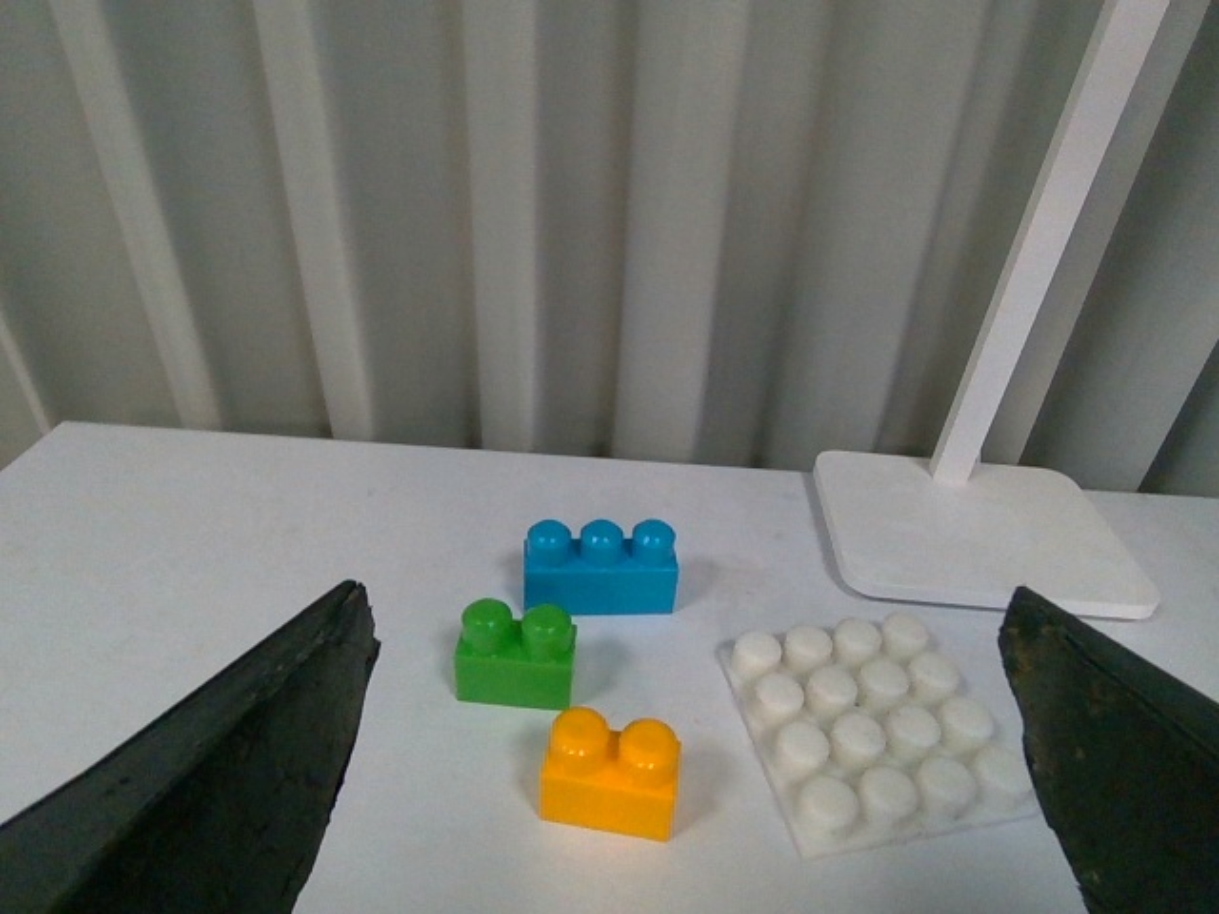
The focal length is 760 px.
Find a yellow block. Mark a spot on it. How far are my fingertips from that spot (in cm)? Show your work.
Where the fingertips would meet: at (684, 606), depth ≈ 10.2 cm
Yellow block: at (610, 772), depth ≈ 35.4 cm
Forward = object depth − fingertip depth = 35.4 − 10.2 = 25.2 cm
Right of the fingertips ≈ -0.9 cm
Down from the fingertips ≈ 12.3 cm
Distance = √(forward² + right² + down²) = √(25.2² + (-0.9)² + 12.3²) = 28.1 cm
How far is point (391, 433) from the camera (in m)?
0.713
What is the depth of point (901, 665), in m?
0.456
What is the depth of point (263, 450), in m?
0.638
